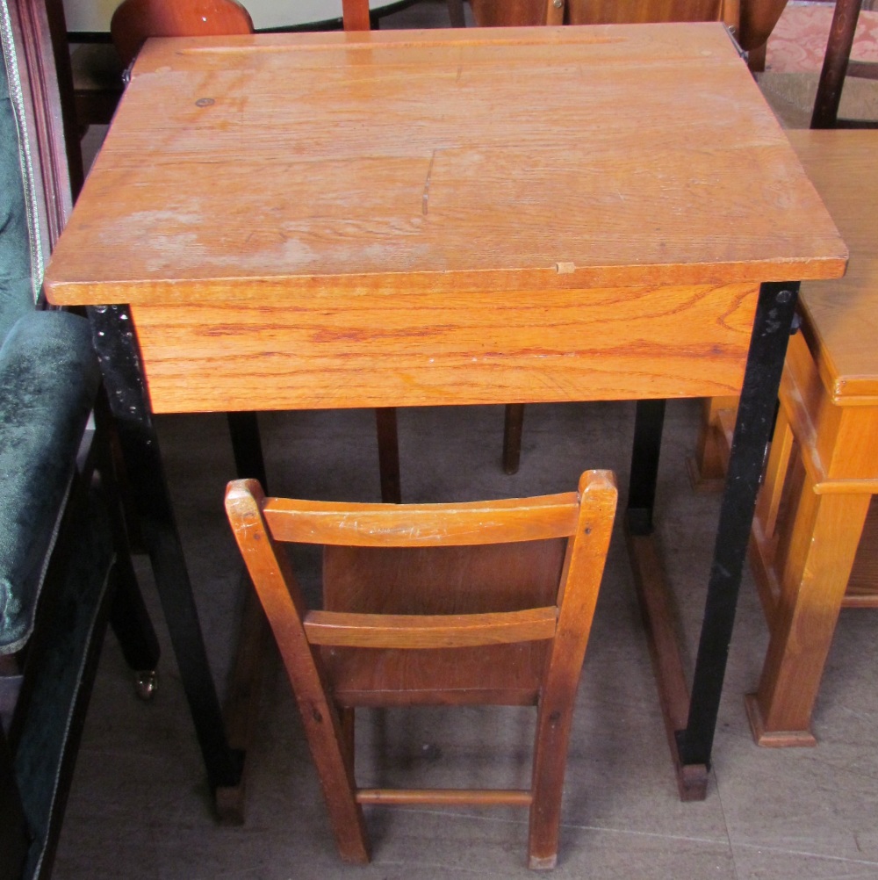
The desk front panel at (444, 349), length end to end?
I make the desk front panel at (444, 349) about 0.49 m.
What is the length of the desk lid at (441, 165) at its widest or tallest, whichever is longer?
I'd guess 0.59 m.
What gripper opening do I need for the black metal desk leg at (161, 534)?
Roughly 0.03 m.
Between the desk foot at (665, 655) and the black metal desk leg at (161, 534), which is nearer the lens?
the black metal desk leg
